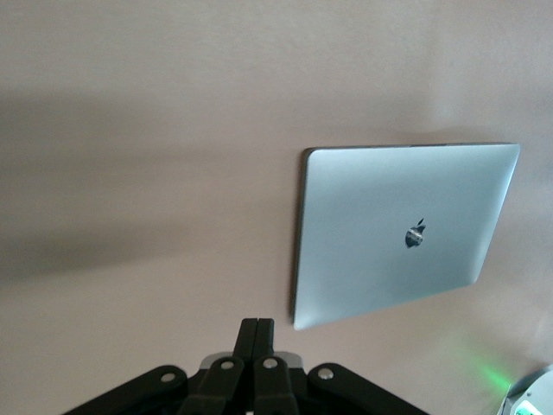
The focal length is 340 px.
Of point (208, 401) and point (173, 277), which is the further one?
point (173, 277)

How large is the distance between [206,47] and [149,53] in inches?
1.66

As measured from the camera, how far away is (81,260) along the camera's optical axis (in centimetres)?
27.6

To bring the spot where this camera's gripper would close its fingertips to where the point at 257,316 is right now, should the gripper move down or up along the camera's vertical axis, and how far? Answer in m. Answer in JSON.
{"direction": "down", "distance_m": 0.056}

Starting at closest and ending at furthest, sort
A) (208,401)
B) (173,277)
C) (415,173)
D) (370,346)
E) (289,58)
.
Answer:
(208,401)
(289,58)
(173,277)
(415,173)
(370,346)

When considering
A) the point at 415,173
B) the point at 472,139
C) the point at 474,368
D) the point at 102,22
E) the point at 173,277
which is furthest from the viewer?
the point at 474,368

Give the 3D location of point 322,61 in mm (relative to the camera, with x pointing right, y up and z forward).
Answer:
(38, 132, 295)

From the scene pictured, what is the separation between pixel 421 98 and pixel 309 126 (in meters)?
0.133

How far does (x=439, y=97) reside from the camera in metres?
0.360

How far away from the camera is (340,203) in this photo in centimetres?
35.5

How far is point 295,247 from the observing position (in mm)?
360

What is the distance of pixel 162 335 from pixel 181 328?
0.065 feet

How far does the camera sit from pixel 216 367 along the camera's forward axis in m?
0.116

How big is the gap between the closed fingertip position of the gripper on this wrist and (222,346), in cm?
22.9

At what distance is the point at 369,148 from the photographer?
1.128 feet

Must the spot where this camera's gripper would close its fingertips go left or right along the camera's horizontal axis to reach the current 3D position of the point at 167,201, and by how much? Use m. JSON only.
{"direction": "left", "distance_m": 0.085}

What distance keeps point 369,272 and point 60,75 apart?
359 millimetres

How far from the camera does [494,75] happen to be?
0.380 metres

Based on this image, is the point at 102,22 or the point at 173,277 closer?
the point at 102,22

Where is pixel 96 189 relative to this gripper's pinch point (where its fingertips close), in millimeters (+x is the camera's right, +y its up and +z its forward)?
(-133, 79, 96)

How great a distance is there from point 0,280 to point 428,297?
49.9 cm

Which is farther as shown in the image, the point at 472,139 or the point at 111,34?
the point at 472,139

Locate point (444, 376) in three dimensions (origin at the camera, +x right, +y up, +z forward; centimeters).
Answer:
(29.9, -29.8, 59.9)

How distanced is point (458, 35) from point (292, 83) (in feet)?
0.631

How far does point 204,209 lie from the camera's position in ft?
0.993

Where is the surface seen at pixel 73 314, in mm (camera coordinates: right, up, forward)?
(-179, -90, 290)

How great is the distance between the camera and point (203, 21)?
0.248m
